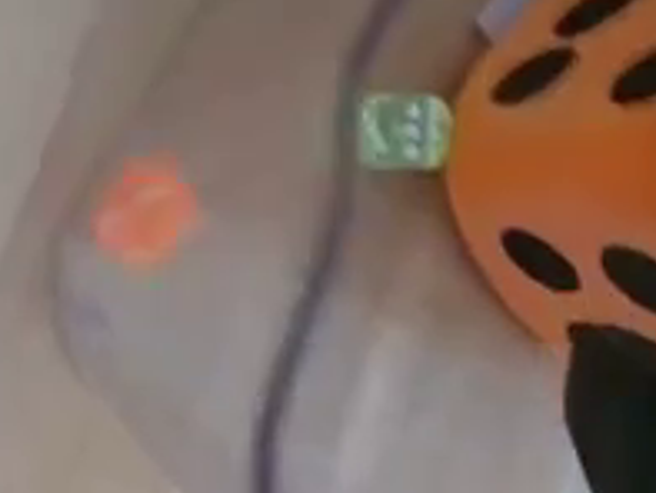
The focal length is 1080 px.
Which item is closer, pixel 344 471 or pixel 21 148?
pixel 21 148

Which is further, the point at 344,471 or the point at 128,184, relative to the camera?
the point at 344,471

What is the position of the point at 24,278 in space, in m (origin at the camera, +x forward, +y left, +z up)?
(0.192, 0.056, -0.006)

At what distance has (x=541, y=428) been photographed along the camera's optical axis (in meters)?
0.258

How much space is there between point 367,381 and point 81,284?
6.7 centimetres

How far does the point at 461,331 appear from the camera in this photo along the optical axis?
0.800ft

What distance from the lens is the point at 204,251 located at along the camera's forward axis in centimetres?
21.0

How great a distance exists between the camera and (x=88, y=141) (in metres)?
0.196

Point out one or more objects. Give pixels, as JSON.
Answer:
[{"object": "clear plastic container", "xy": [391, 464]}]

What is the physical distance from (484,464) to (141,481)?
0.266 ft

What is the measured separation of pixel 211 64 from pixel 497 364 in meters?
0.095

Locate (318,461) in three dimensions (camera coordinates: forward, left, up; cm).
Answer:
(22.9, 0.3, -4.4)

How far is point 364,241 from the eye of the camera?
9.01 inches

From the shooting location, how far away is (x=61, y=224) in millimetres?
195

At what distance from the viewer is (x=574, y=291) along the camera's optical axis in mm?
222

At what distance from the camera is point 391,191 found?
0.231m

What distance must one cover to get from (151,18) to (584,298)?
9.8 cm
